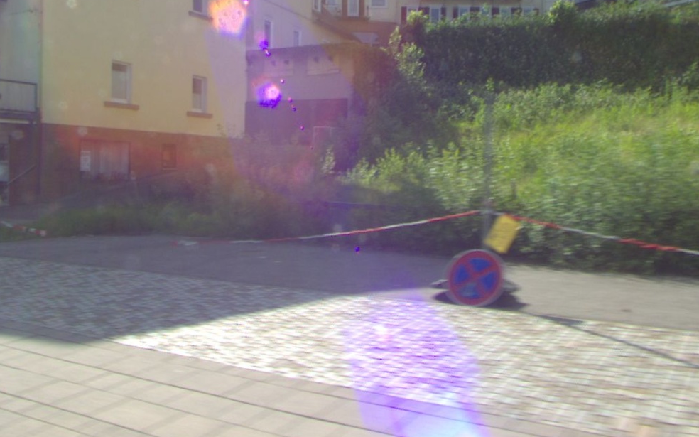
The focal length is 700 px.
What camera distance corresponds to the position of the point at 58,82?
66.6 ft

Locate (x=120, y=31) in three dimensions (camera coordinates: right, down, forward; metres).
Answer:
(-7.65, -5.98, 22.53)

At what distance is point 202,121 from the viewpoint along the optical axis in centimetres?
2706

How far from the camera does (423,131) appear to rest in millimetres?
30939

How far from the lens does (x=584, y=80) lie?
36.5 meters

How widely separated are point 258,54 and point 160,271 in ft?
91.3

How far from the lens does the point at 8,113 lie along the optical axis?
18.8 metres

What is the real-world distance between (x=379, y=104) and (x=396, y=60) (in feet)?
10.8

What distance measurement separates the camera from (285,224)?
13965 mm

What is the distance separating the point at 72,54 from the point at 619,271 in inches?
676

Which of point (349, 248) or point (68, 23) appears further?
point (68, 23)

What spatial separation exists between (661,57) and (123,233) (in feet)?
100

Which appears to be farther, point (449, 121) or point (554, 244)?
point (449, 121)

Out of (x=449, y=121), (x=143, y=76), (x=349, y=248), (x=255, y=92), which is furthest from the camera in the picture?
(x=255, y=92)

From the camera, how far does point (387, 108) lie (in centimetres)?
2916

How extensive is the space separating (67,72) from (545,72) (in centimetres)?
2541

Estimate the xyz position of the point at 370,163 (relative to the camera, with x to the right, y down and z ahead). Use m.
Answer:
(0.73, -1.92, 25.24)

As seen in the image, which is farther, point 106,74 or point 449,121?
point 449,121

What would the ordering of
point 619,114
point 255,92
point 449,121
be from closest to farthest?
point 619,114 < point 449,121 < point 255,92

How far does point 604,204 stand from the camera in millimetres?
10299

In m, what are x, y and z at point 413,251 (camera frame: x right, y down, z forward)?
(1.11, 0.53, 12.30)

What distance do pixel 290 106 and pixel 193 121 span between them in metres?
13.5

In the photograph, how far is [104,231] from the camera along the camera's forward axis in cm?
1461
